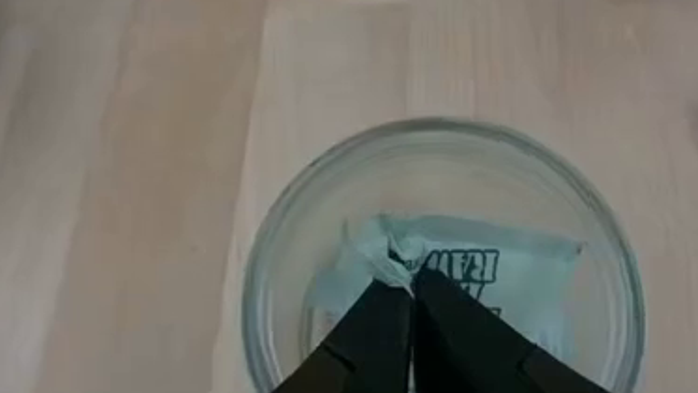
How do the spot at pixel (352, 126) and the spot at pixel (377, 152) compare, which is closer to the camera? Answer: The spot at pixel (377, 152), I think.
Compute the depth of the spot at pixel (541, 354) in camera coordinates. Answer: Roughly 7.3 centimeters from the viewpoint.
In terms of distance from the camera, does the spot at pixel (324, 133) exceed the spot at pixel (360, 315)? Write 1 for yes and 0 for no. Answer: 1
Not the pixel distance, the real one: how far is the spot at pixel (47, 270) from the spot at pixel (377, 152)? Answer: About 9.9 centimeters apart.
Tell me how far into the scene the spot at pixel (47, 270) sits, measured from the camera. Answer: 17.0 centimeters or so.
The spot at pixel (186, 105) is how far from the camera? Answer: 18.5 centimeters.
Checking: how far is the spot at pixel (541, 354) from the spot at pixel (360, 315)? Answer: That's roughly 2.5 centimeters.
